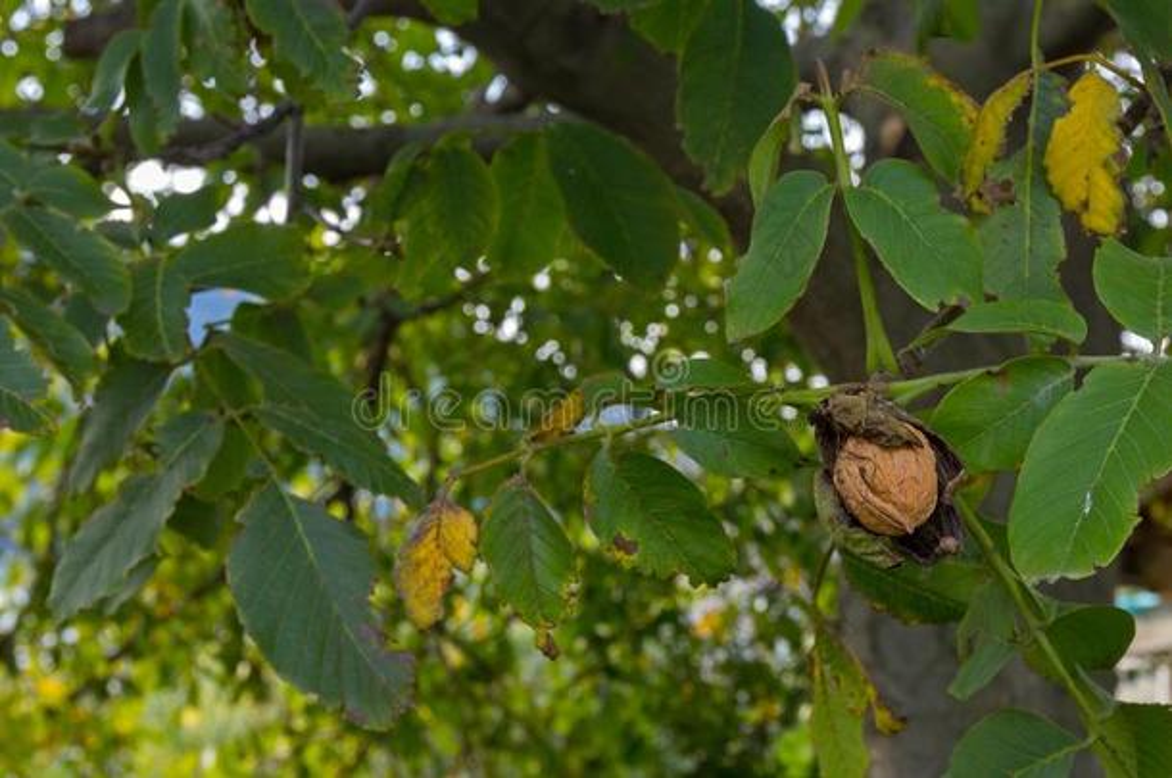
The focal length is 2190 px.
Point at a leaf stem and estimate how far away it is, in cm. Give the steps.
Position in the image: (857, 248)
Edge pixels: (819, 64), (888, 371)
Span in the image = sqrt((888 - 819)**2 + (371 - 64)**2) = 315 px
Actual span ~ 9.2 cm
Depth = focal length * actual span / span in the image = 2190 * 9.2 / 315 = 64.0 cm
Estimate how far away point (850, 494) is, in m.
0.598
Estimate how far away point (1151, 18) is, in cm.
70.2
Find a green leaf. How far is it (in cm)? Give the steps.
Position in the image: (316, 607)
Edge pixels: (252, 498), (385, 727)
Span in the image = sqrt((385 - 252)**2 + (727 - 498)**2) = 265 px
Actual span ~ 8.9 cm
Depth = focal length * actual span / span in the image = 2190 * 8.9 / 265 = 73.6 cm
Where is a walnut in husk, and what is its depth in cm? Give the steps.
Position in the image: (884, 479)
Edge pixels: (832, 396), (934, 559)
Span in the image = sqrt((934 - 832)**2 + (559 - 396)**2) = 192 px
Actual span ~ 5.2 cm
Depth = focal length * actual span / span in the image = 2190 * 5.2 / 192 = 59.3 cm
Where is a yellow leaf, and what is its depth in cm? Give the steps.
Position in the image: (1088, 156)
Edge pixels: (1086, 75), (1092, 231)
Span in the image = sqrt((1092 - 1086)**2 + (231 - 75)**2) = 156 px
Actual span ~ 5.0 cm
Depth = focal length * actual span / span in the image = 2190 * 5.0 / 156 = 70.2 cm
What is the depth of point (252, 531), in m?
0.767
